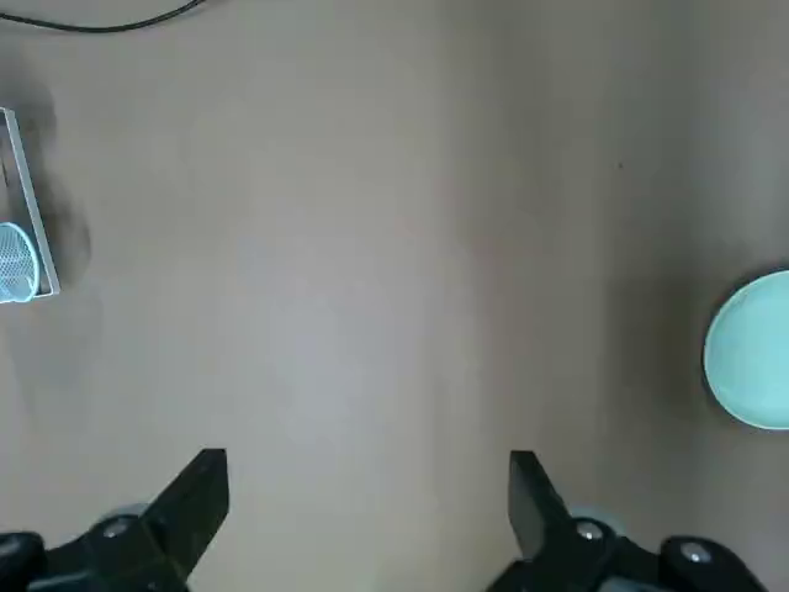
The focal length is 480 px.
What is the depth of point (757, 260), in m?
0.586
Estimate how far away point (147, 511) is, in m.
0.106
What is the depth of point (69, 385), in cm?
63.0
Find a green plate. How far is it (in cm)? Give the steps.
Position in the image: (751, 352)
Edge pixels: (745, 279), (745, 423)
Size in pixels = 423 - 279 = 144 px
Real size ≈ 18.3 cm
Depth = focal length · real size / size in pixels = 480 · 18.3 / 144 = 61.0 cm
